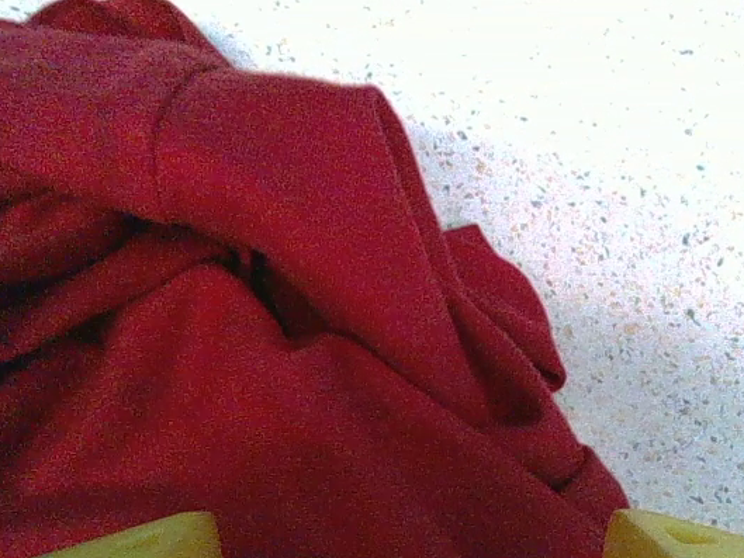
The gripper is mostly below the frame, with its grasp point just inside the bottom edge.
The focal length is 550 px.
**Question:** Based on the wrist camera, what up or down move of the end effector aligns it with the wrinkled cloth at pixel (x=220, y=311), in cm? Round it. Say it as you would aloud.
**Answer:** two centimetres up

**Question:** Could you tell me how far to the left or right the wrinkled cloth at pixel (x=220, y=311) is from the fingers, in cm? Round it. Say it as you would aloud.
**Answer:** four centimetres left

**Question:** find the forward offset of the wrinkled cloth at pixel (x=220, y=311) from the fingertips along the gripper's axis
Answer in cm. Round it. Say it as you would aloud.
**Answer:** five centimetres

